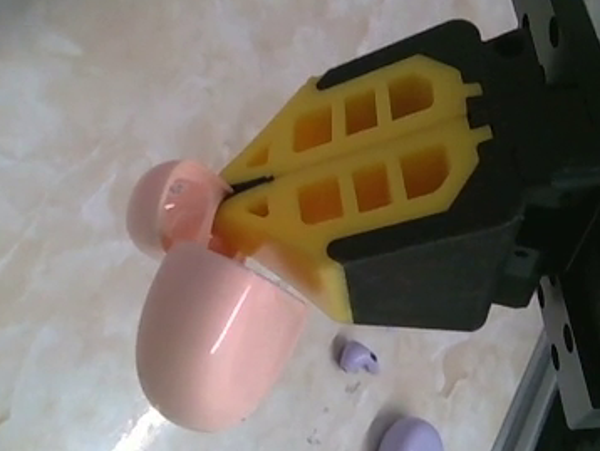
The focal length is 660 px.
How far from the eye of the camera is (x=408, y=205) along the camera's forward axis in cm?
12.9

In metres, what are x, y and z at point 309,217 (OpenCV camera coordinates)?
(0.002, -0.002, 0.145)

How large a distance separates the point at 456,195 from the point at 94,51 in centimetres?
18.5

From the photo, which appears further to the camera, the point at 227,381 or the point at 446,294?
the point at 446,294

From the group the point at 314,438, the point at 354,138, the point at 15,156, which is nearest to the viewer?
the point at 354,138

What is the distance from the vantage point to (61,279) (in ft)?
0.802

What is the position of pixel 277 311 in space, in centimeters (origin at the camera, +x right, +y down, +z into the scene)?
(-0.4, 1.7, 13.2)

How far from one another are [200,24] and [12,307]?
148 mm

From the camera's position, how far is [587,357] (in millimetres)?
145

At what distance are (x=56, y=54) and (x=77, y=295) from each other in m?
0.092

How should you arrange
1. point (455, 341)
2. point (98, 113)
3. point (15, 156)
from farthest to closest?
point (455, 341)
point (98, 113)
point (15, 156)

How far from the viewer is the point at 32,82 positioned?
240 millimetres

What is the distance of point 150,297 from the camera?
0.123m

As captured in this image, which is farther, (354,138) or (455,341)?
(455,341)

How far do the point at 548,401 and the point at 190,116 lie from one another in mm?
375

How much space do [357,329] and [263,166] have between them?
22.7 cm

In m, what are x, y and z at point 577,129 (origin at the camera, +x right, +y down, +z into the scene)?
(0.051, -0.018, 0.120)

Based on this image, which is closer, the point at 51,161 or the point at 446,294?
the point at 446,294

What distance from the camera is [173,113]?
0.931 ft

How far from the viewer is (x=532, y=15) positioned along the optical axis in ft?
0.489

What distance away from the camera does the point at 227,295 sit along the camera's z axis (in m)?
0.118

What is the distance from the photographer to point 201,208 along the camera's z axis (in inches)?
5.55

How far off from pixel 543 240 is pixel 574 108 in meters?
0.033
